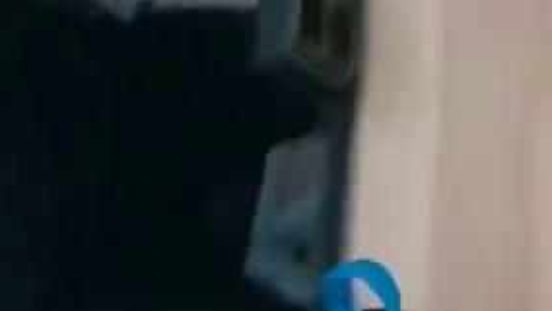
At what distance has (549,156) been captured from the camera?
244 millimetres

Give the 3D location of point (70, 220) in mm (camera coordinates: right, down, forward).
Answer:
(-229, 75, 732)

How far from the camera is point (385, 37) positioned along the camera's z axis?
0.32 metres

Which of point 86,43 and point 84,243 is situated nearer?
point 84,243

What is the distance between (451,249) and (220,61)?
1.852 ft

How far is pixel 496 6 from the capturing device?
0.914ft

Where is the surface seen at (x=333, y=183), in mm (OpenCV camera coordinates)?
(29, 14, 316)

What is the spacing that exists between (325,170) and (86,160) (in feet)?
1.64

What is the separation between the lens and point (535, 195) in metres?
0.24

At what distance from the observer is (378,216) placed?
0.29 m

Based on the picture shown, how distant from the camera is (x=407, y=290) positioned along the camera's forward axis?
27.3cm

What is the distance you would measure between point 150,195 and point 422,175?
1.886 ft

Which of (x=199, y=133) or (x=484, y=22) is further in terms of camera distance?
(x=199, y=133)

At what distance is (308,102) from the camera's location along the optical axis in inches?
13.21

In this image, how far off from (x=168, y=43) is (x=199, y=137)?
0.12 metres

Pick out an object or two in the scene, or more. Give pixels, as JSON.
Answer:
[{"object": "blue rubber band", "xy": [364, 296]}]

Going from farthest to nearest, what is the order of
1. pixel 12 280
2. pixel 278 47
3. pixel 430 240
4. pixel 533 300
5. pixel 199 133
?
pixel 199 133 → pixel 12 280 → pixel 278 47 → pixel 430 240 → pixel 533 300

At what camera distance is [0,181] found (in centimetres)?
69.6
